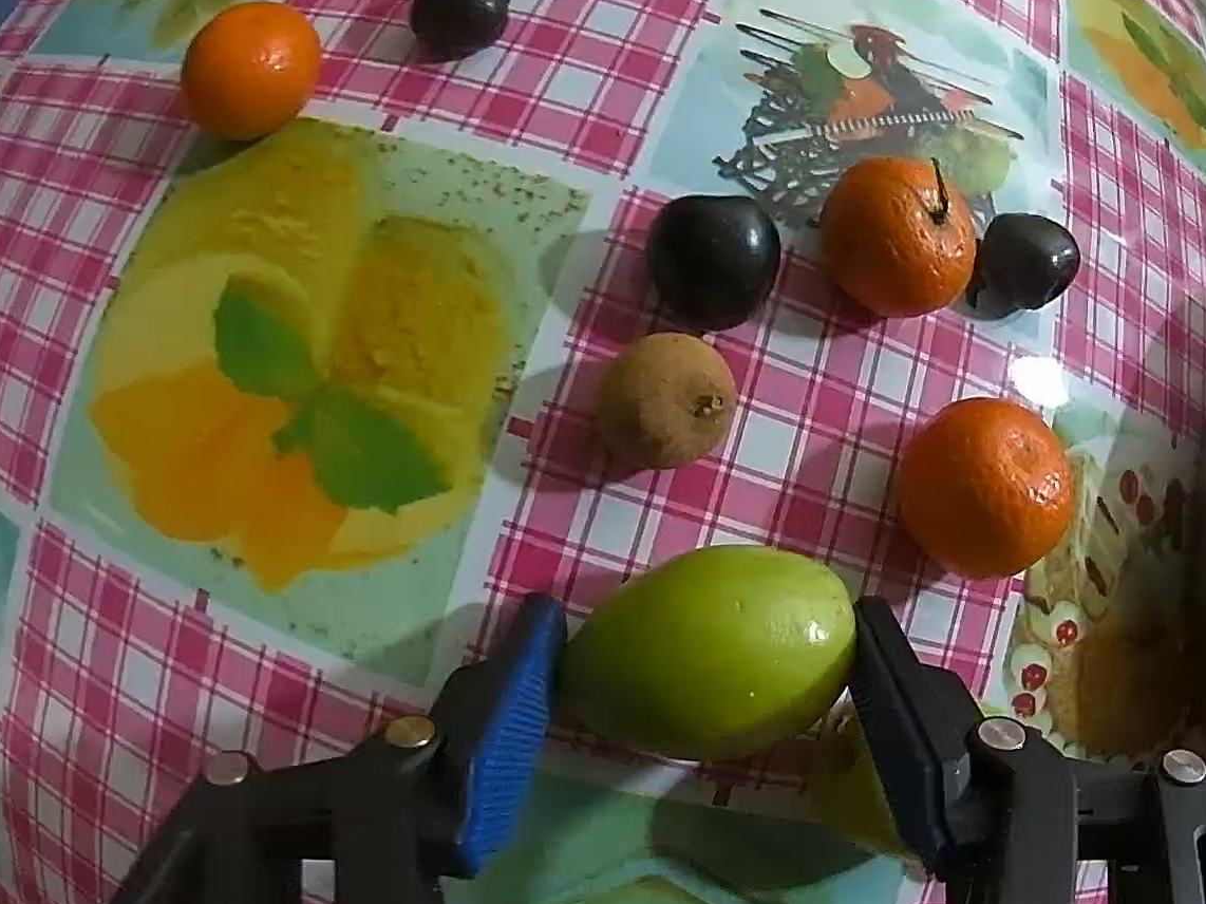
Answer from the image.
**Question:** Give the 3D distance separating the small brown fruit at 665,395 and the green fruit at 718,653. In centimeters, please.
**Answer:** 4.6

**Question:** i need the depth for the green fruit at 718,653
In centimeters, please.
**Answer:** 9.7

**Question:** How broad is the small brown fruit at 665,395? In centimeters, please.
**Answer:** 2.5

